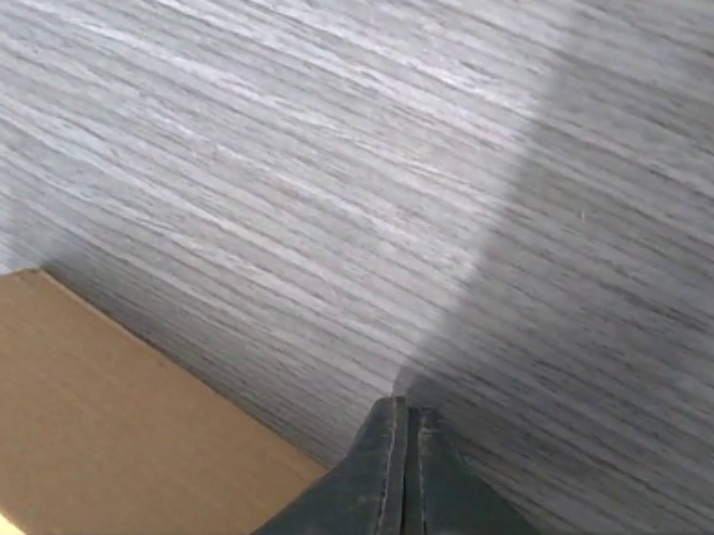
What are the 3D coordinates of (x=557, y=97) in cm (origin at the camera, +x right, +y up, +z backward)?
(3.2, 2.7, -11.3)

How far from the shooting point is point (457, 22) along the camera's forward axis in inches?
4.66

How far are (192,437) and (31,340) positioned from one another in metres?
0.04

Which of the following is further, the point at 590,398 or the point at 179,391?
the point at 179,391

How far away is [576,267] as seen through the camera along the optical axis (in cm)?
12.0

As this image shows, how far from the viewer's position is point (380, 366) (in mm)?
149

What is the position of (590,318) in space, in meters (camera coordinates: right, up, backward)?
(0.041, -0.009, -0.121)

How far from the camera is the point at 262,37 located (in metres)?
0.14

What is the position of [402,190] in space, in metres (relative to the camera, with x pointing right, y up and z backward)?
(0.009, 0.014, -0.133)

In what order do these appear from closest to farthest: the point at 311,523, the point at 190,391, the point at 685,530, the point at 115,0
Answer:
the point at 311,523, the point at 685,530, the point at 115,0, the point at 190,391

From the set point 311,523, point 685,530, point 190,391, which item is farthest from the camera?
point 190,391

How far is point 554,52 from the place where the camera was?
0.11 metres

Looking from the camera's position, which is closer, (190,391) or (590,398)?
(590,398)

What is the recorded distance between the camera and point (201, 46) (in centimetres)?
14.6

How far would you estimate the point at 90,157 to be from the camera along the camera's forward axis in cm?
17.3

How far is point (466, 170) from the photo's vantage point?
0.12m

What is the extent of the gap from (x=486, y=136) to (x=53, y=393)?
0.11m

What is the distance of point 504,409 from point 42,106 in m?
0.13

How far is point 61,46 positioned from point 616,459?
145 mm

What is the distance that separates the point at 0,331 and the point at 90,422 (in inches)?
1.36

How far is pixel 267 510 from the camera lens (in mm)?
150

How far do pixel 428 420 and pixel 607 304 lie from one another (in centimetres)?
3.8

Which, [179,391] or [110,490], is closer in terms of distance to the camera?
[110,490]
